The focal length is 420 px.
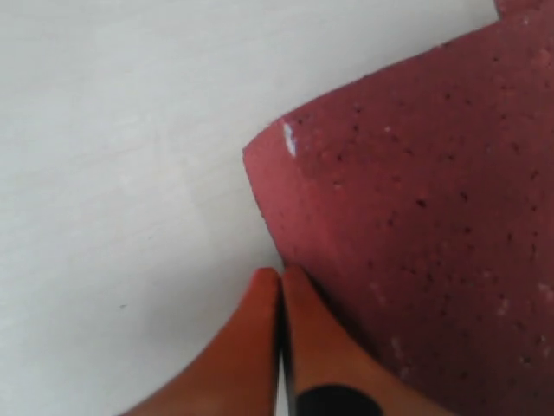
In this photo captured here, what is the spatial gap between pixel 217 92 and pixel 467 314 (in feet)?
0.324

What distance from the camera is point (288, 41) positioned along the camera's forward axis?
149 mm

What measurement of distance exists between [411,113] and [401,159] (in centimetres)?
1.1

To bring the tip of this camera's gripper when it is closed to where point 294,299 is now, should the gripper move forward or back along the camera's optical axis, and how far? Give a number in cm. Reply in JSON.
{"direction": "back", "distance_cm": 2.4}

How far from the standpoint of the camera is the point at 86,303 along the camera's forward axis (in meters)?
0.136

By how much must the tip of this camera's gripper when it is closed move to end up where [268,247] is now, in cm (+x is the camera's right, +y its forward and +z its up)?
(-0.4, 2.8, 1.1)

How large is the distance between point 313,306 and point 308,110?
0.142ft

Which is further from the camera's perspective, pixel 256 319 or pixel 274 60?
pixel 274 60

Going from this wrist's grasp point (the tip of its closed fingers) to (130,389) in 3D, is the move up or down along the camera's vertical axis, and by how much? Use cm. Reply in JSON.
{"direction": "down", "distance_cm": 3.3}

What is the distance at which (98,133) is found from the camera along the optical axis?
0.135 m

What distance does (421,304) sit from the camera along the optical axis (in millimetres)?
99

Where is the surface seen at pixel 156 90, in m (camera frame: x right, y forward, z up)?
(-0.039, 0.139, 0.032)

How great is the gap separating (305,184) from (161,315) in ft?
0.250

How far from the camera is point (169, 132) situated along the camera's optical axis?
0.459ft

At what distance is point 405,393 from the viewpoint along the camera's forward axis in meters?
0.063

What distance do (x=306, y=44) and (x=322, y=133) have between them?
0.066 metres

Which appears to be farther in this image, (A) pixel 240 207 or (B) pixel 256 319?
(A) pixel 240 207

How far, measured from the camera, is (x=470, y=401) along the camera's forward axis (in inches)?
4.01

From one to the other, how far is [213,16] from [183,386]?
11.8 centimetres

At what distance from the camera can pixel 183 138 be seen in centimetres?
14.1

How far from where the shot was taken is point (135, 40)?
13.7cm

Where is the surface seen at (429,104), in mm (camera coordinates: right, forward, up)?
(36, 101, 20)

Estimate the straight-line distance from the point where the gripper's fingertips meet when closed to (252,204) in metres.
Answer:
0.040

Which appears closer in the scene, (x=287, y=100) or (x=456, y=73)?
(x=456, y=73)

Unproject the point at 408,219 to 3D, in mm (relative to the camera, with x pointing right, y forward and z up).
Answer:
(31, 99, -7)
